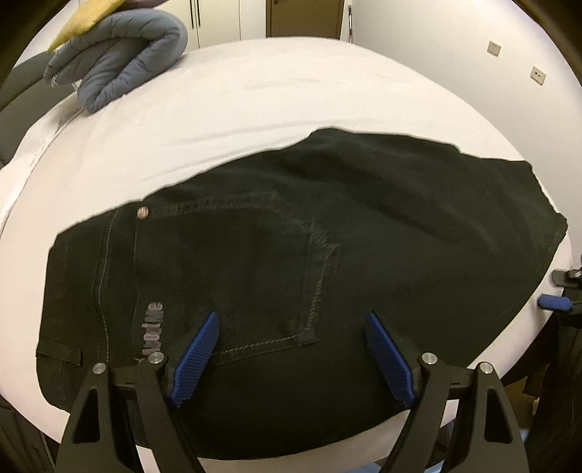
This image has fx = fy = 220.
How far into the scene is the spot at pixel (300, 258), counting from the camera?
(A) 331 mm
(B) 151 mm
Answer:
(B) 151 mm
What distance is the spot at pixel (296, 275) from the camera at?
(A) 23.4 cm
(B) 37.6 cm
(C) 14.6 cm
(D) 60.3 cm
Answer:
(C) 14.6 cm
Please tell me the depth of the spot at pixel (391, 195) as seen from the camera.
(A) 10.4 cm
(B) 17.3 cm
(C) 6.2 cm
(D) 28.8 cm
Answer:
(B) 17.3 cm
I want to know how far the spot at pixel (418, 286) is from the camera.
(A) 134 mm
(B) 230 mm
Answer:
(A) 134 mm
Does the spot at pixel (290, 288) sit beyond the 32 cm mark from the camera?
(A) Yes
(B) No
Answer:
(B) No
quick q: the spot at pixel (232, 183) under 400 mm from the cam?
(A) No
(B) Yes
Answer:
(B) Yes
